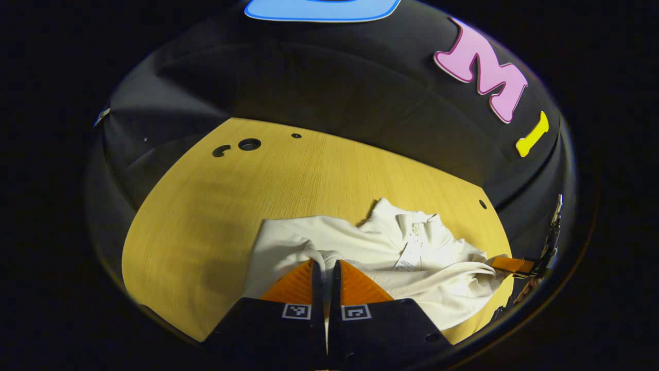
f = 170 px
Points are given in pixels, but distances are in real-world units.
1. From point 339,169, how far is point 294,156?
103 mm
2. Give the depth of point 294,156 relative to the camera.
352 mm
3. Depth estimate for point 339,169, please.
354 mm
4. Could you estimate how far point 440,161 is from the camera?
448 mm
